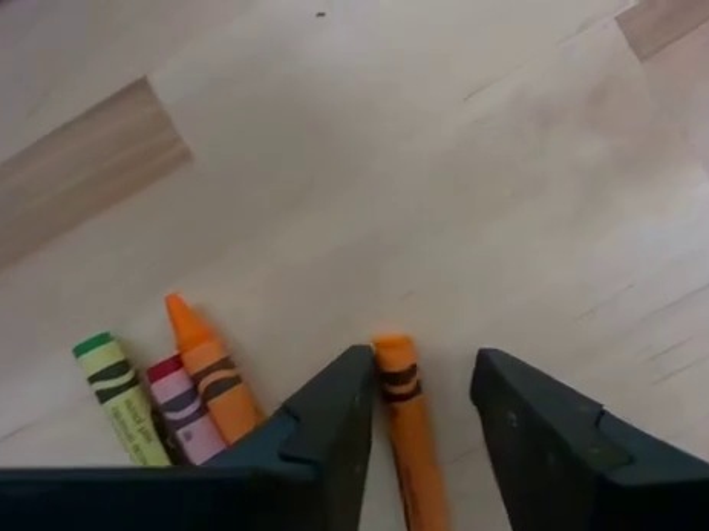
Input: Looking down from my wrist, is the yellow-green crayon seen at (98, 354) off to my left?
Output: yes
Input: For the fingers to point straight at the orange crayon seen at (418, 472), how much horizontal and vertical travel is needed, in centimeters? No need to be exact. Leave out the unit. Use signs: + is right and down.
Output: +0, +2
